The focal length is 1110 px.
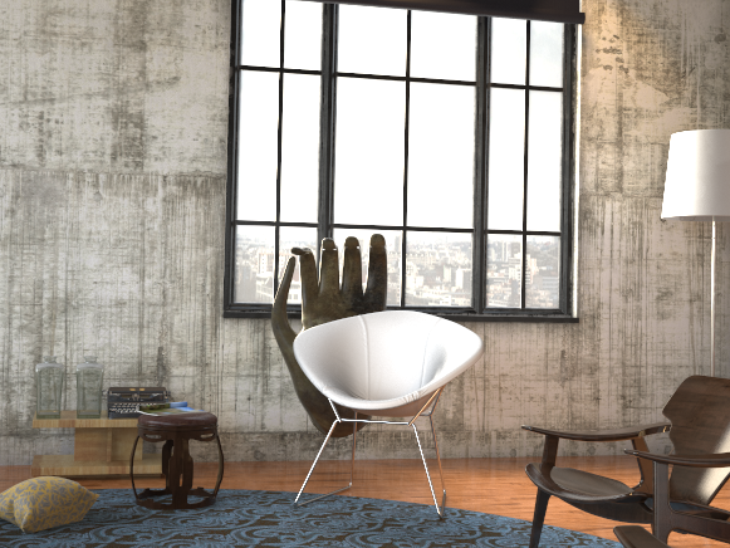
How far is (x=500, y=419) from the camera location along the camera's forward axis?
776 cm

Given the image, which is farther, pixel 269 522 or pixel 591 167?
pixel 591 167

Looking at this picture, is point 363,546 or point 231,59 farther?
point 231,59

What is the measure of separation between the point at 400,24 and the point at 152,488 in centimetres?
356

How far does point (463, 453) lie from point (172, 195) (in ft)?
8.65

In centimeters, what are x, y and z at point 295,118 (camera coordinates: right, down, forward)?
(-47, -105, 751)

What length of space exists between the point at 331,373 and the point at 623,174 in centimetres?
309

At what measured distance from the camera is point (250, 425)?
7321 mm

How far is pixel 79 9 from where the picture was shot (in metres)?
7.05

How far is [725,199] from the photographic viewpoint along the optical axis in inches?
283

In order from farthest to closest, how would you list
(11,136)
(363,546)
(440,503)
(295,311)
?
(295,311), (11,136), (440,503), (363,546)

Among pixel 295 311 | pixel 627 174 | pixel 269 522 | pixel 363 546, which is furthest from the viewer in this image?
pixel 627 174

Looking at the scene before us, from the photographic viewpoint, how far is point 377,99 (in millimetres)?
7652

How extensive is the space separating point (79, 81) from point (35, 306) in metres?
1.45

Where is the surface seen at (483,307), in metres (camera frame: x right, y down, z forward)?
(0.83, 0.23, 7.82)

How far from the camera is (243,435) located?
731cm

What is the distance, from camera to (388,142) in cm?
767

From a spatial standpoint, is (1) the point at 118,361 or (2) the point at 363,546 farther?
(1) the point at 118,361

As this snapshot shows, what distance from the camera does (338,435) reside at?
7073 mm

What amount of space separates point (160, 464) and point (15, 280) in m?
1.49

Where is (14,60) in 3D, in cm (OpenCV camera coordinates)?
(-220, -134, 695)

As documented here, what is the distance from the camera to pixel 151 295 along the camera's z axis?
716 cm

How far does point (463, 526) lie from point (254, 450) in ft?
7.19
